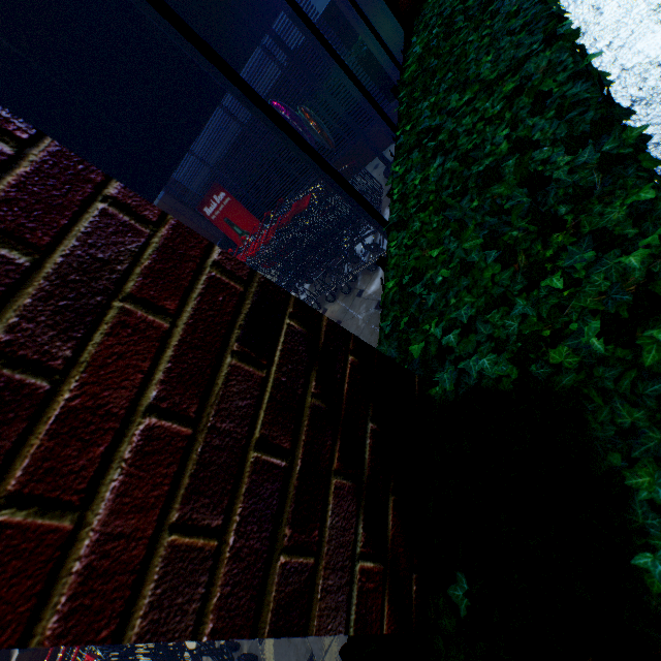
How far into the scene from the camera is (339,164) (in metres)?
5.47

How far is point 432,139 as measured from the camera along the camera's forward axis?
1944 millimetres

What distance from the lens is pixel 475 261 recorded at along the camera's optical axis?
1.27 meters

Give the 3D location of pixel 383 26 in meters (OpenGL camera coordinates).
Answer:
(0.60, 3.44, -3.74)

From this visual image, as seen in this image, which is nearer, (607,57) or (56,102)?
(56,102)

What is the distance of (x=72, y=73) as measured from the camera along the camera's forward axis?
124cm

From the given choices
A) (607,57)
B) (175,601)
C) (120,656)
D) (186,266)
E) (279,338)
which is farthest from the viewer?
(607,57)

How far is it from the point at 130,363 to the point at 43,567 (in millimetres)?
293

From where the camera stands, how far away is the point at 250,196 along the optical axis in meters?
6.43

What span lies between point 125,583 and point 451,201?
1682 millimetres

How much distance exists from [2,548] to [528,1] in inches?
118

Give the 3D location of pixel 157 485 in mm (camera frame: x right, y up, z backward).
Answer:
(-287, -257, -547)

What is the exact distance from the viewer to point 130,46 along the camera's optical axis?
57.7 inches

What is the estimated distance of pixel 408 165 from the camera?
2.01 meters

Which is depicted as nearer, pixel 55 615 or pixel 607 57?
pixel 55 615

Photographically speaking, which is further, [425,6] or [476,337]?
[425,6]

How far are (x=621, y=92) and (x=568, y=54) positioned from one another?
1.63m

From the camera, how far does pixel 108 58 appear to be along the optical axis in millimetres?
1371

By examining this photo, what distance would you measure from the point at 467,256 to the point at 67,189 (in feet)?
4.10

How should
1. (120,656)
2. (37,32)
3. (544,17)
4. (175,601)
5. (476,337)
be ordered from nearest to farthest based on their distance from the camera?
(175,601) < (476,337) < (37,32) < (544,17) < (120,656)

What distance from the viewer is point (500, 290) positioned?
3.72 ft

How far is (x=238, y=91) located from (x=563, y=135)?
4.43 feet

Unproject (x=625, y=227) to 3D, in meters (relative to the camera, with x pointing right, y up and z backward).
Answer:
(0.83, 0.29, -0.93)
